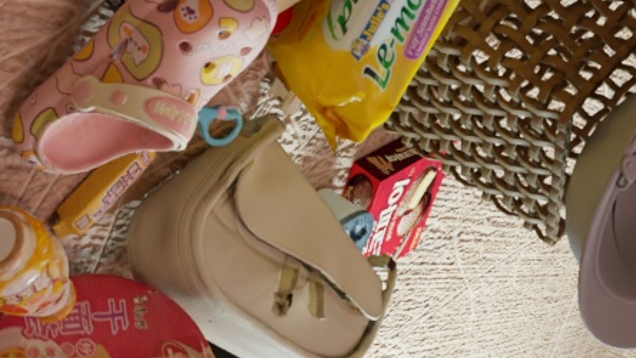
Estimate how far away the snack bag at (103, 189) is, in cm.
94.2
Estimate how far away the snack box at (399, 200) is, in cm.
135.3
